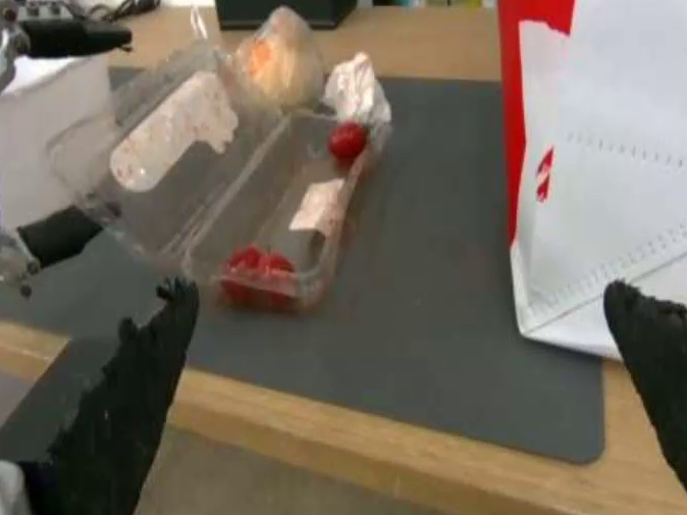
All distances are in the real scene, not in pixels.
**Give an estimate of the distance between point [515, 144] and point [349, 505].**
949 mm

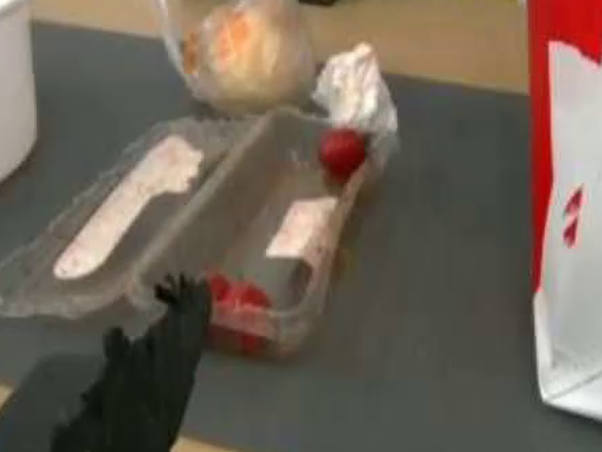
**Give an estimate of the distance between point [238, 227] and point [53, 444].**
372 mm

